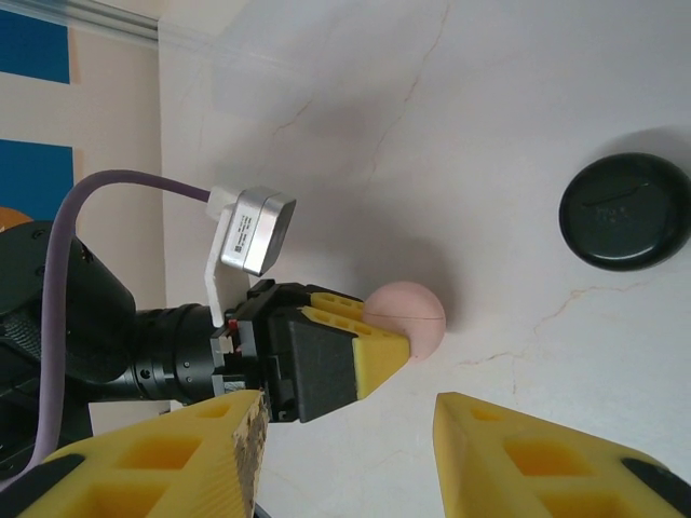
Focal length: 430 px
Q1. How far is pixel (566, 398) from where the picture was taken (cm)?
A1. 20.8 cm.

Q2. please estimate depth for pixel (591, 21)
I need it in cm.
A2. 19.4 cm.

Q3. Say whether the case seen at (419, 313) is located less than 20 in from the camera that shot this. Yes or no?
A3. Yes.

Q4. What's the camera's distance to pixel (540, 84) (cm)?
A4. 21.3 cm.

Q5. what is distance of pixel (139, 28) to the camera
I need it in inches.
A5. 30.4 in.

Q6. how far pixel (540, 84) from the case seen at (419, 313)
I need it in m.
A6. 0.134 m.

